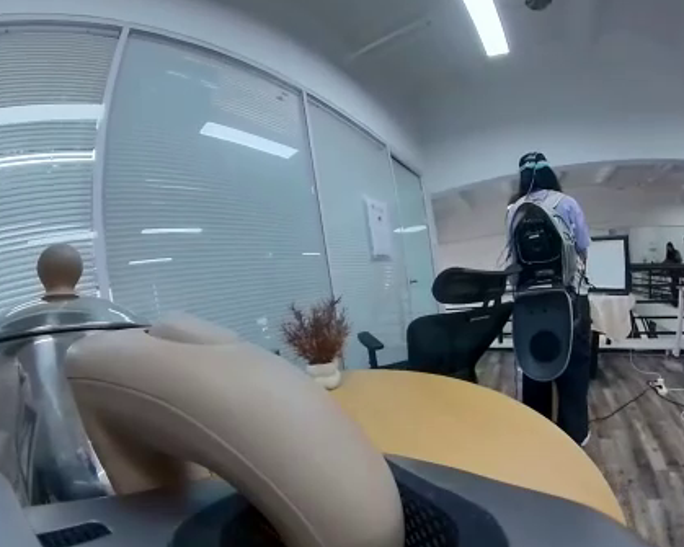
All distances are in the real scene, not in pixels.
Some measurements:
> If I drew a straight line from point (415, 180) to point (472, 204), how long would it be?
0.80m.
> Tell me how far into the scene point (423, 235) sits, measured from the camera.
2.81m.
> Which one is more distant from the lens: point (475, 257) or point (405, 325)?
Point (475, 257).
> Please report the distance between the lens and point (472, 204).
2.99m.
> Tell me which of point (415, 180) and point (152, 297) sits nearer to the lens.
Point (152, 297).
